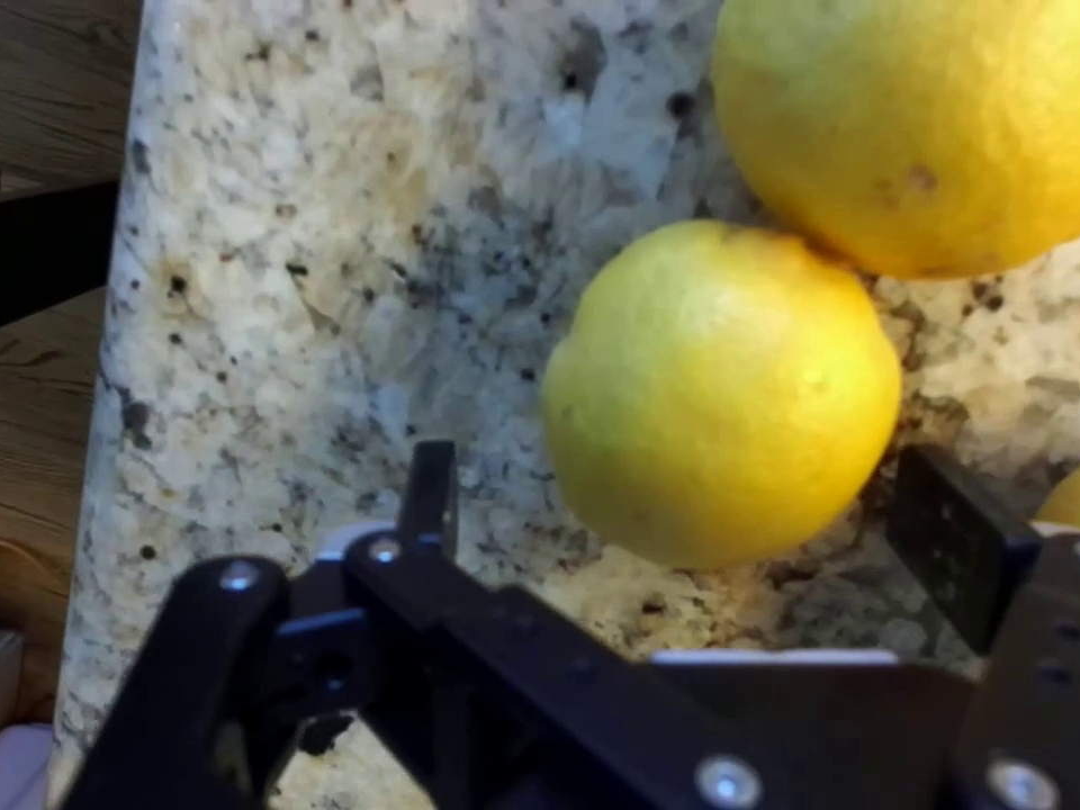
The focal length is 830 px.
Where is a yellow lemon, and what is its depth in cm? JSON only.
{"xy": [722, 392], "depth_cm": 12.8}
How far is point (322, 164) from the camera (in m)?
0.174
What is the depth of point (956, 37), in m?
0.107
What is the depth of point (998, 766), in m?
0.072
